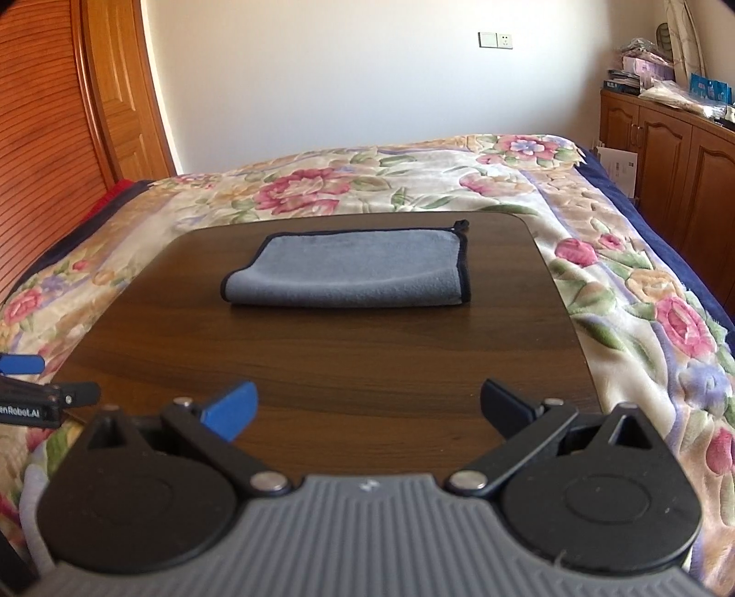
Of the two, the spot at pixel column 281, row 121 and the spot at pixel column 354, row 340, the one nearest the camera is the spot at pixel column 354, row 340.
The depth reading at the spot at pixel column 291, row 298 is thirty-eight centimetres.
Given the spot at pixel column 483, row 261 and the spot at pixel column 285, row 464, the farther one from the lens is the spot at pixel column 483, row 261.
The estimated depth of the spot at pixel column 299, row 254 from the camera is forty-seven centimetres.
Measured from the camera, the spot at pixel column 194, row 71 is one hundred forty-three centimetres away.
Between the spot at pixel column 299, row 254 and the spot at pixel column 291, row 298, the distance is eleven centimetres.
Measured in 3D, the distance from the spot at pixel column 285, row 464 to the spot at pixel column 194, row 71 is two hundred eleven centimetres.
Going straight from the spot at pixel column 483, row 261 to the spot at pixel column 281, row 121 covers one hundred sixty-four centimetres.
